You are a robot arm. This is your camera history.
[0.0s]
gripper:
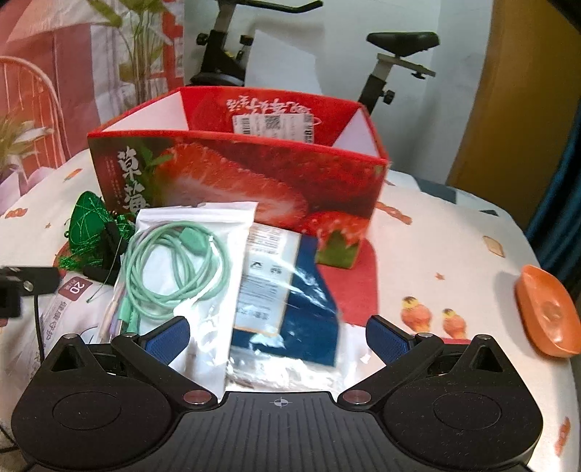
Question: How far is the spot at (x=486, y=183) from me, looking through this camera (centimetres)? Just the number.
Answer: 54.6

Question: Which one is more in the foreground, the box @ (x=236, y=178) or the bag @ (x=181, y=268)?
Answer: bag

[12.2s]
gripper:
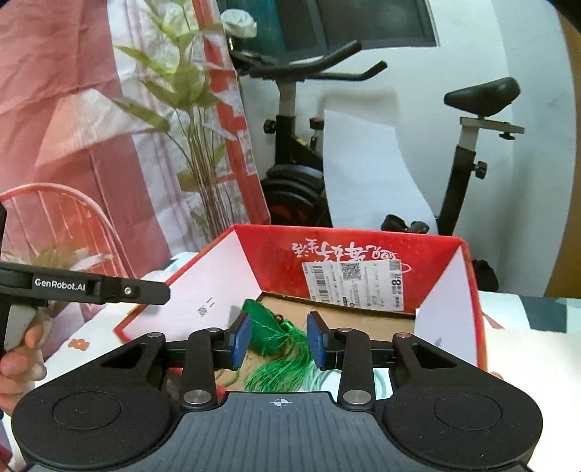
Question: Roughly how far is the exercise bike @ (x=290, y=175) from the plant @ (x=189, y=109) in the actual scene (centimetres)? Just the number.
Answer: 42.3

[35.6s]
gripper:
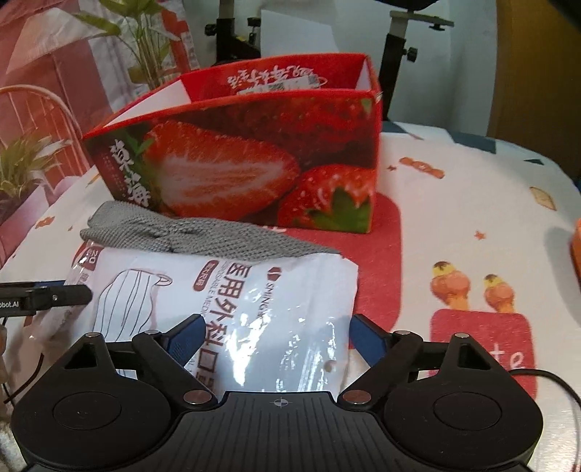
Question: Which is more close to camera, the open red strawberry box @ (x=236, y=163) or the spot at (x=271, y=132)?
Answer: spot at (x=271, y=132)

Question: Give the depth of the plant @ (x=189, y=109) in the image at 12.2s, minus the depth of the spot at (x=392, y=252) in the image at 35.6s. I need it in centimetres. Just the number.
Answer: 37.8

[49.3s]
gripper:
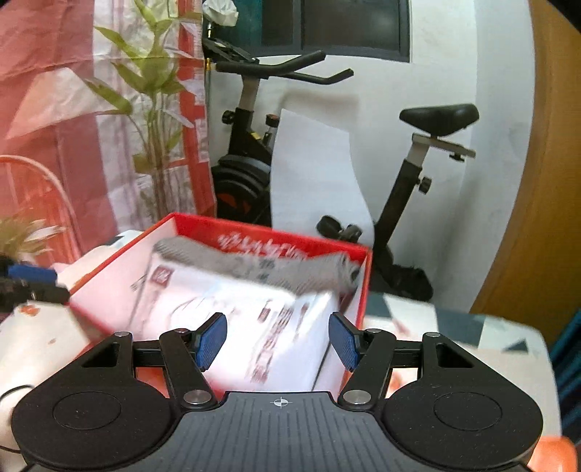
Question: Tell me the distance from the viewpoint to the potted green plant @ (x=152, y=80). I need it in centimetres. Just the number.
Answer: 55.1

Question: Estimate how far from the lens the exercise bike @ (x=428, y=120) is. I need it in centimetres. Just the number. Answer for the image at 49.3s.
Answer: 58.7

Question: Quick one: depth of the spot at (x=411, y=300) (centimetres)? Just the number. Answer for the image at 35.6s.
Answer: 18.6

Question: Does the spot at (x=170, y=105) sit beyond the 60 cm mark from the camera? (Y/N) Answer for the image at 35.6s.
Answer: N

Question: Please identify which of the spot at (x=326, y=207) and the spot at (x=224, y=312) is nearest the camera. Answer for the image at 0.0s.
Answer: spot at (x=224, y=312)

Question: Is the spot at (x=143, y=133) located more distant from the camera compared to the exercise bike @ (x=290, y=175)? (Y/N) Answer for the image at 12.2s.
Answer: N

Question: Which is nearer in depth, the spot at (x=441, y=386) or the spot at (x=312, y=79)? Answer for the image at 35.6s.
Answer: spot at (x=441, y=386)

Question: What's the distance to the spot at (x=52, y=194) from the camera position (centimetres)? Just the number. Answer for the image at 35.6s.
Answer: 42.6

